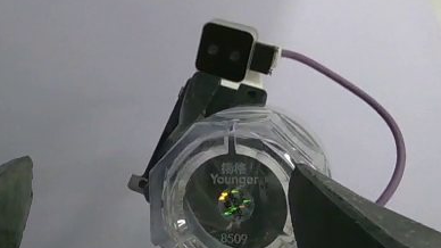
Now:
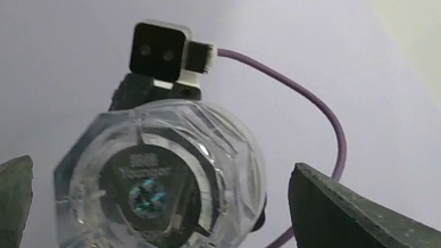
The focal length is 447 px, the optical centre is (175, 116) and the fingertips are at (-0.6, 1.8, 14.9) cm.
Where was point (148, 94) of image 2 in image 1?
[215, 94]
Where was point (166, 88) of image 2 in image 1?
[232, 88]
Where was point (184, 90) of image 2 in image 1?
[250, 91]
